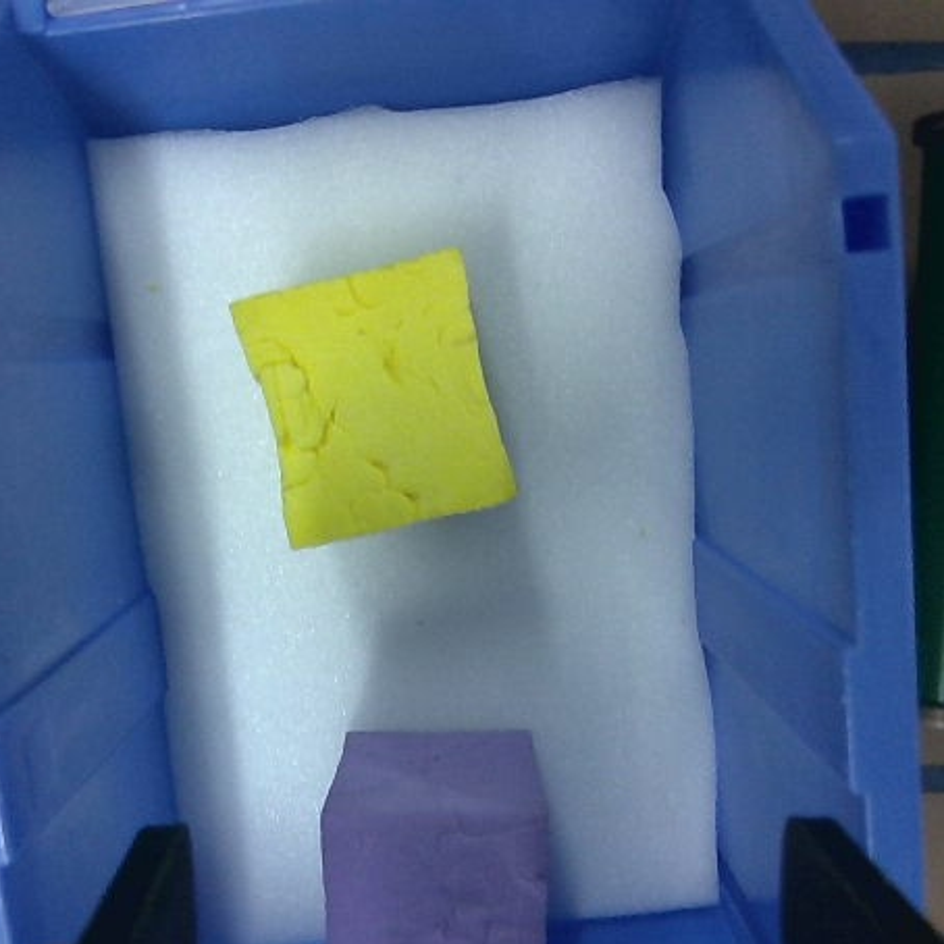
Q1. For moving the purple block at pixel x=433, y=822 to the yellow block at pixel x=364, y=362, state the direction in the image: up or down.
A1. up

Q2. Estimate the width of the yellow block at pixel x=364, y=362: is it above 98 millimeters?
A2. no

